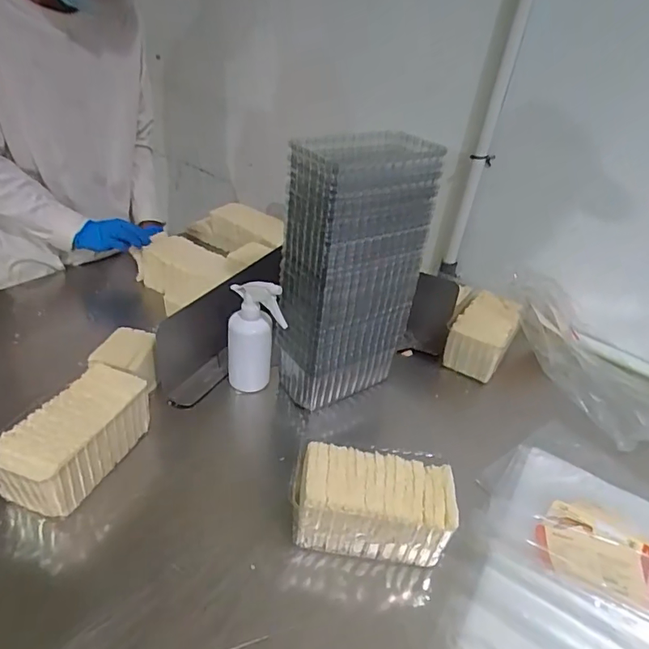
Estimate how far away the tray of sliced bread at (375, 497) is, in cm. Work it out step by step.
Edges: (291, 492), (459, 519)
Real size: about 22.5 cm
Size in the image = sqrt((459 - 291)^2 + (519 - 492)^2) = 170 px
Focal length: about 490 px
Distance = focal length * real size / size in the image = 490 * 22.5 / 170 = 64.9 cm
